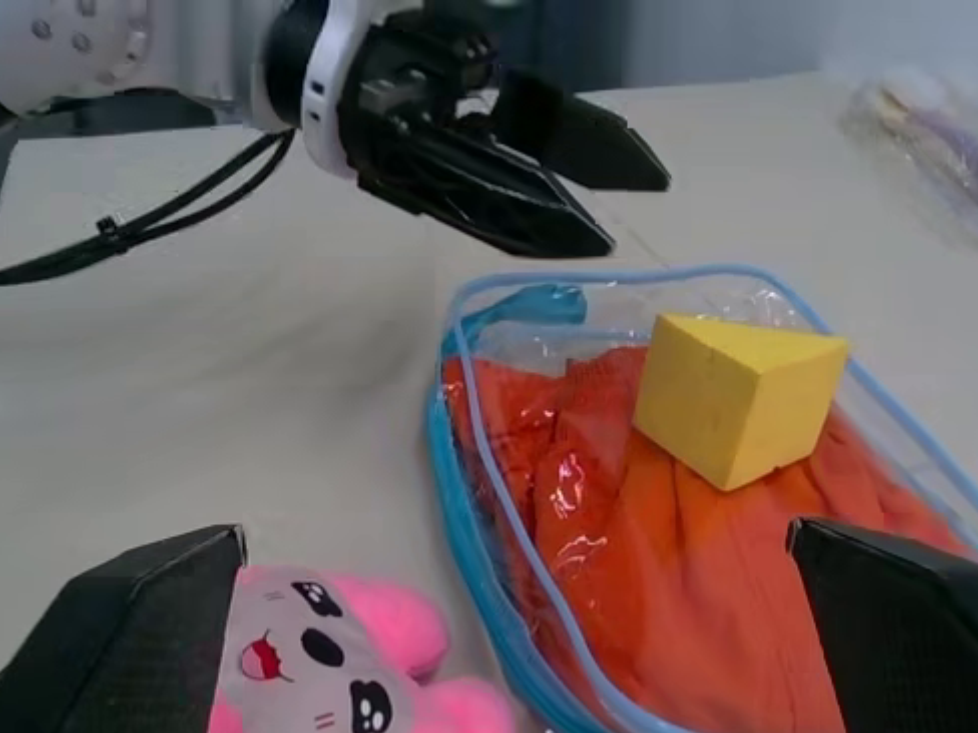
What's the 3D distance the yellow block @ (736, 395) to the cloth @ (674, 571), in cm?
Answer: The distance is about 6.3 cm.
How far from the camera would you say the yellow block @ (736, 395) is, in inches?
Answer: Looks like 10.4 in.
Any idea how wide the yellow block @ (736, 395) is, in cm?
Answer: Around 6.9 cm, I'd say.
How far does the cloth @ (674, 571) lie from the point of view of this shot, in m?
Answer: Maybe 0.255 m.
